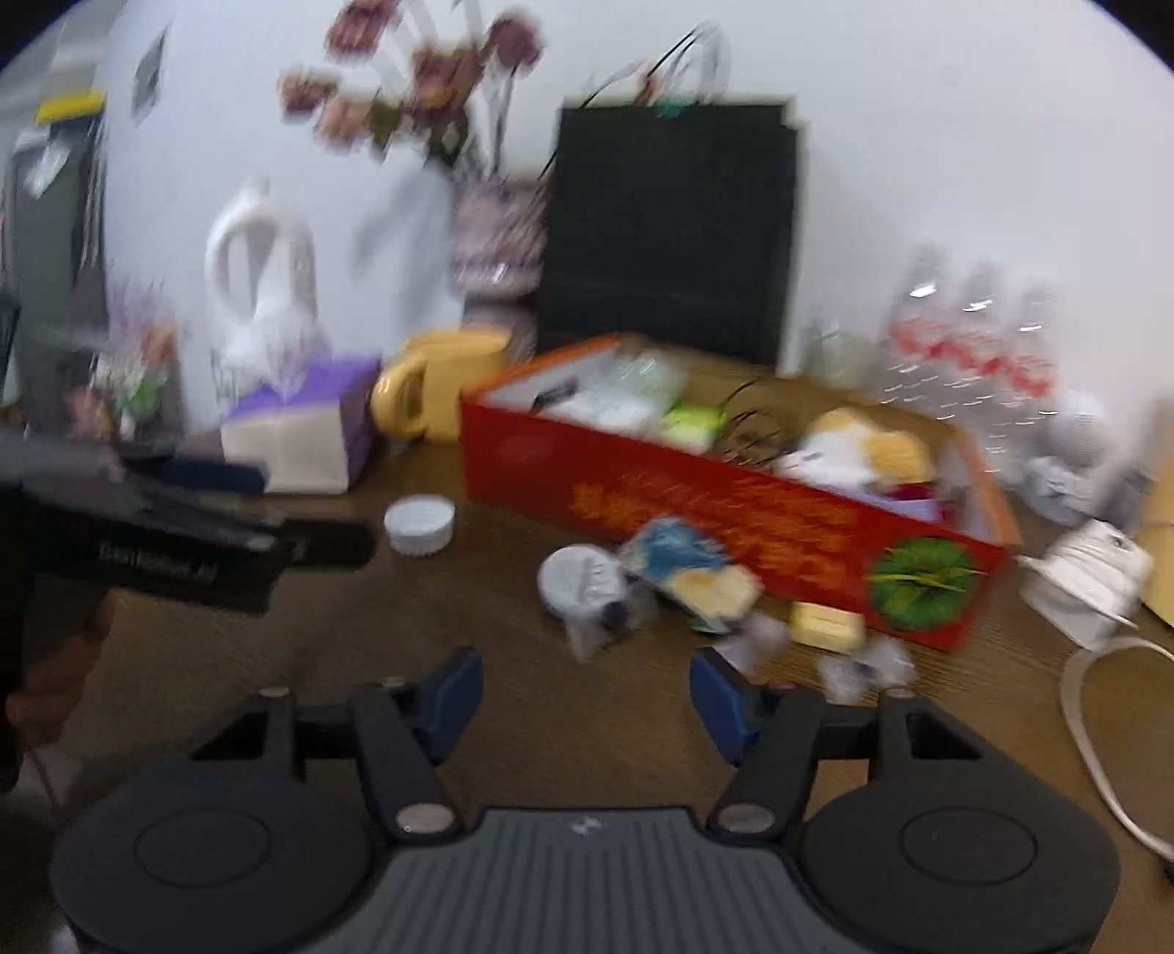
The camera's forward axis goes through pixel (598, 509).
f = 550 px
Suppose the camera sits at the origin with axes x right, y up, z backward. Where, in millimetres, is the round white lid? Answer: (-4, -25, -262)
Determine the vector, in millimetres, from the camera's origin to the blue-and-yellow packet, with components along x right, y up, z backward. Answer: (46, -15, -264)
